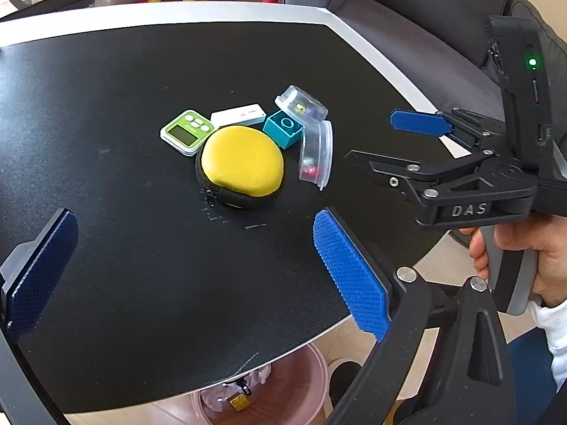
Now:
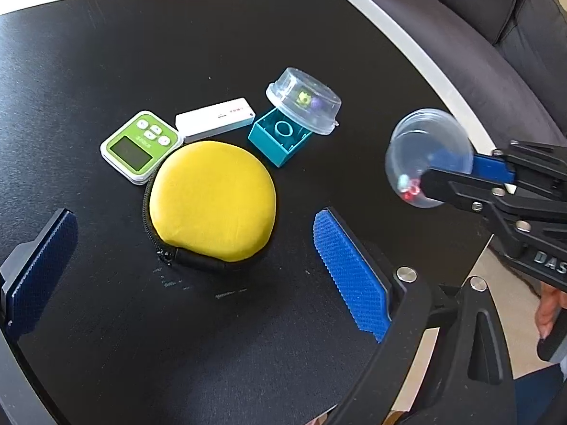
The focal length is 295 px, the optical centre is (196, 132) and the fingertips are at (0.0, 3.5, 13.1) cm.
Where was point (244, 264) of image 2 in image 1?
[264, 200]
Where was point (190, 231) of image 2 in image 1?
[230, 174]
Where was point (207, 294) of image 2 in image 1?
[239, 226]
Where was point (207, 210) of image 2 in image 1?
[240, 164]
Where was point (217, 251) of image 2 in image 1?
[247, 187]
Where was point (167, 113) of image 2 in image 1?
[204, 112]
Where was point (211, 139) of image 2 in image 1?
[239, 125]
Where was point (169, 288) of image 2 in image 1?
[213, 221]
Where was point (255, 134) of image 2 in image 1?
[267, 126]
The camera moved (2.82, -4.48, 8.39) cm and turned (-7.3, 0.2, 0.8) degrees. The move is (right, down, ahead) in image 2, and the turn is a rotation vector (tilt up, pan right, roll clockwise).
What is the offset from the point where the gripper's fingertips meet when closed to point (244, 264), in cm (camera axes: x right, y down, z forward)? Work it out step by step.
In image 1: (264, 200)
Lens distortion: noticeable, but triangulation still works here
With the camera's turn undone = (264, 200) rotated by (7.3, -0.2, -0.8) degrees = (262, 160)
Parallax in y = 160 - 264 = -104 px
Pixels from centre = 160 - 132 = 28 px
Depth = (focal length * move down - pixels from centre * move ahead) / parallax = (295 * (-4.48) - 28 * 8.39) / (-104) = (-1321.6 - 234.92) / (-104) = -1556.52 / (-104) = 15.0 cm
Right of the camera ≈ 2.7 cm
Down from the camera ≈ 7.3 cm
From the fingertips = (right, down, depth) - fingertips = (2.7, 7.3, 15.0) - (0.0, 3.5, 13.1) = (2.7, 3.8, 1.9) cm
Between the fingers? no
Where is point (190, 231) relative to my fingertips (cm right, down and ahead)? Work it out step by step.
In image 1: (230, 174)
Lens distortion: small
With the camera's turn undone = (230, 174) rotated by (7.3, -0.2, -0.8) degrees = (229, 136)
Parallax in y = 136 - 231 = -95 px
Pixels from centre = 136 - 132 = 4 px
Depth = (focal length * move down - pixels from centre * move ahead) / parallax = (295 * (-4.48) - 4 * 8.39) / (-95) = (-1321.6 - 33.56) / (-95) = -1355.16 / (-95) = 14.3 cm
Right of the camera ≈ -0.3 cm
Down from the camera ≈ 5.0 cm
From the fingertips = (right, down, depth) - fingertips = (-0.3, 5.0, 14.3) - (0.0, 3.5, 13.1) = (-0.3, 1.5, 1.2) cm
Between the fingers? maybe
